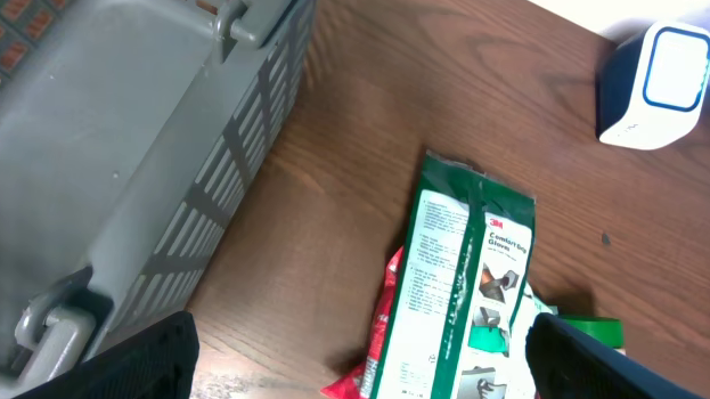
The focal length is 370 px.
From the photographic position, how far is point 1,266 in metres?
0.34

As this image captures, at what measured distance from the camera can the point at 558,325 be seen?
82 millimetres

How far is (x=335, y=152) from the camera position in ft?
1.33

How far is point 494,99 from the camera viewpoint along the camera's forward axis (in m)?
0.45

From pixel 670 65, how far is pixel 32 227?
67.1cm

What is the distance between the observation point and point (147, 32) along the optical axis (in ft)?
1.31

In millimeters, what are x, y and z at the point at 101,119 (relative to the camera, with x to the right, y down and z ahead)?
(-255, -81, 374)

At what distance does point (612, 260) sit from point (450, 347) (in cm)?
24.6

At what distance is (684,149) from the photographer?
47.8 centimetres

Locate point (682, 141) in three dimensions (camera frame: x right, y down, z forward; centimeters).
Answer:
(43.2, -7.6, 48.0)

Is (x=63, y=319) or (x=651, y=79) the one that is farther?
(x=651, y=79)

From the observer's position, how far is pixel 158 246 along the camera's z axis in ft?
0.58

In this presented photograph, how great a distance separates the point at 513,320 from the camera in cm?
36.2

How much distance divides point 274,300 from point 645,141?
47.9 cm

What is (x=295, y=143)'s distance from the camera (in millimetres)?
401

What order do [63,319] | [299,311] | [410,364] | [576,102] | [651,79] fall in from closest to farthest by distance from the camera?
[63,319], [410,364], [299,311], [651,79], [576,102]

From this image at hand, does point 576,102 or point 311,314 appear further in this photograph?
point 576,102

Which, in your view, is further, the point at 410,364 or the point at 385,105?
the point at 385,105

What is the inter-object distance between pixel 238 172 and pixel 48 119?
24.6 cm

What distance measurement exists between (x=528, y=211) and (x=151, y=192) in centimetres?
35.9

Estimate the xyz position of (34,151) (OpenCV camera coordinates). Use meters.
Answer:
(-0.310, -0.047, 0.358)

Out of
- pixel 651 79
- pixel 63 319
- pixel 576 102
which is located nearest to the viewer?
pixel 63 319
